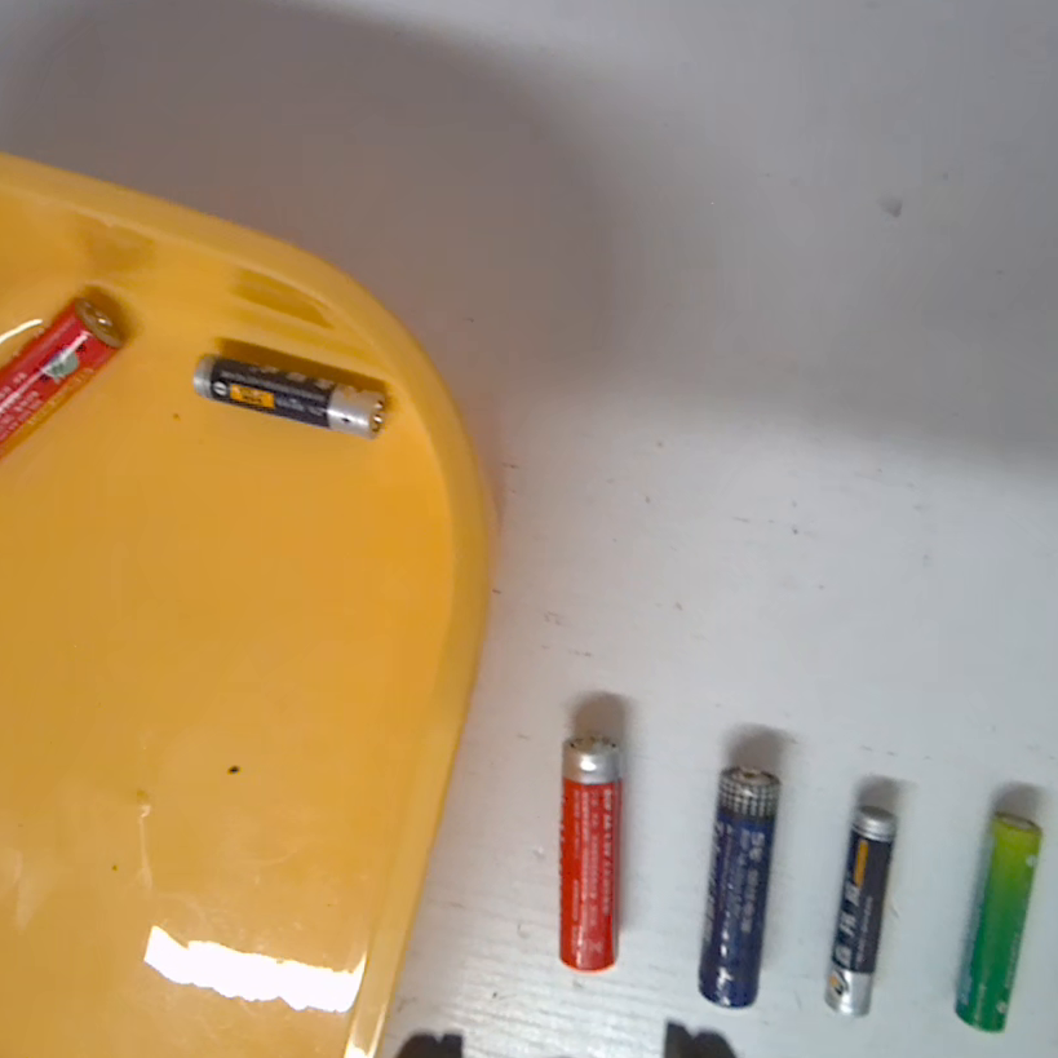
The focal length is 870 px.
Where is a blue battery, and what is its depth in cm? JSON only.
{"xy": [752, 791], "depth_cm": 18.5}
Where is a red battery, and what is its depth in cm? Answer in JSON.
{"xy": [72, 349], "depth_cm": 19.4}
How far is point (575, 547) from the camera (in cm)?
19.7
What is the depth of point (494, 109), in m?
0.193
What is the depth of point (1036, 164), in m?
0.180
